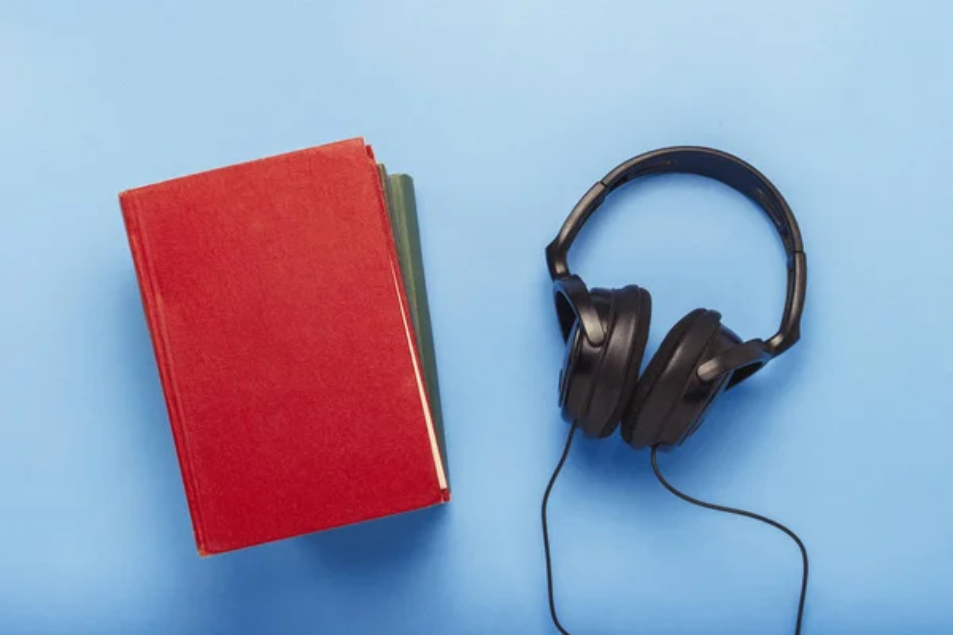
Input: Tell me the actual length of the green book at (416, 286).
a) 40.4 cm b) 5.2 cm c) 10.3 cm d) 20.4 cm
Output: d)
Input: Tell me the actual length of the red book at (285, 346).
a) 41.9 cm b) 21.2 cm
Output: b)
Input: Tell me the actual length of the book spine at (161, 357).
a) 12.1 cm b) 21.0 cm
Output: b)
